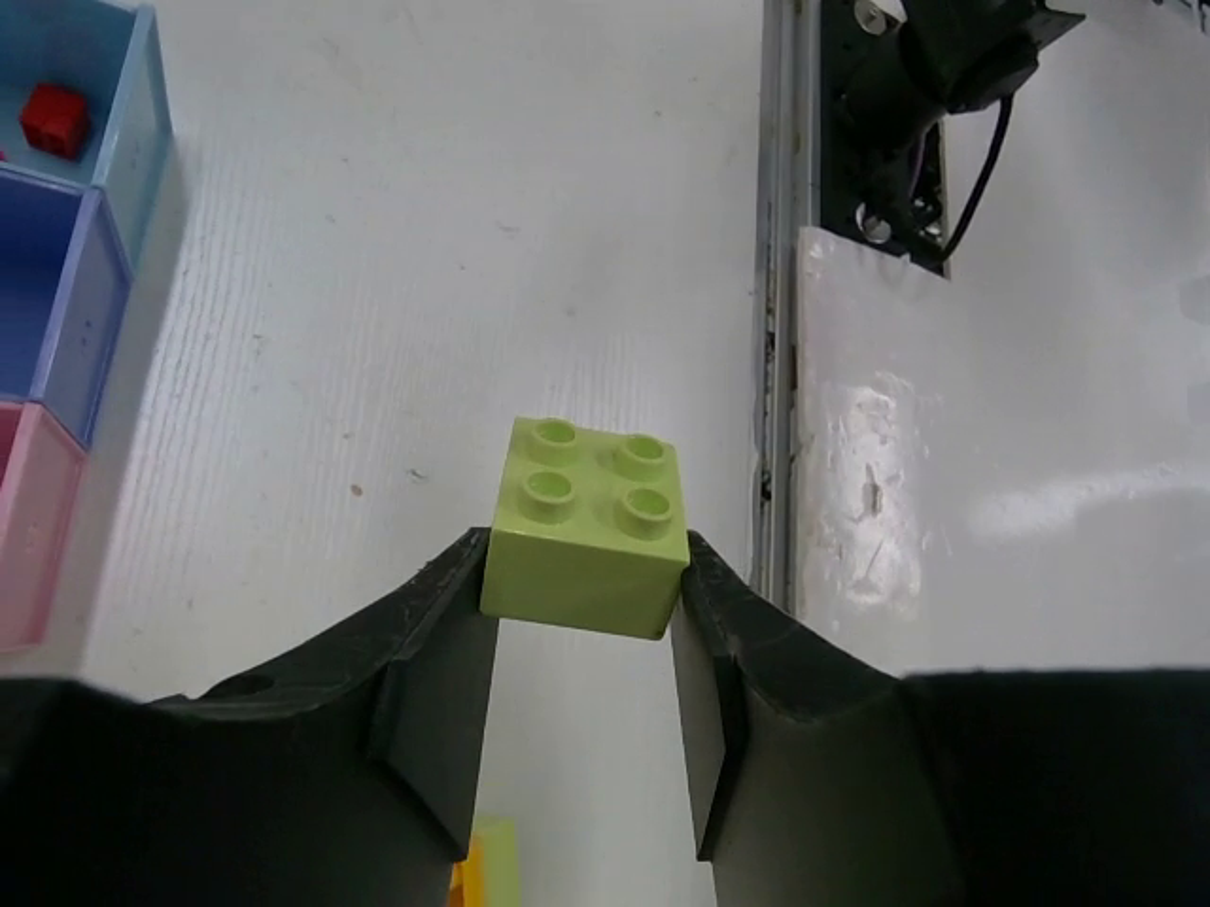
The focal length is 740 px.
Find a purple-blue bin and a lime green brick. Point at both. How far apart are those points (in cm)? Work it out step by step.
Purple-blue bin: pixel (72, 320), depth ≈ 23.5 cm
Lime green brick: pixel (590, 543), depth ≈ 11.6 cm
Difference across the image ≈ 18.0 cm
Depth difference = 23.5 - 11.6 = 11.9 cm
Straight-line distance = √(difference across the image² + depth difference²) = √(18.0² + 11.9²) = 21.6 cm
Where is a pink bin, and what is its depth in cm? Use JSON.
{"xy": [40, 454], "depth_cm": 22.9}
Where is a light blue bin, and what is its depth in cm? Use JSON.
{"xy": [95, 48], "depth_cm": 27.3}
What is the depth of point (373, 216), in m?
0.354
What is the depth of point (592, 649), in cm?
35.8
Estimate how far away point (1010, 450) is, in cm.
51.6
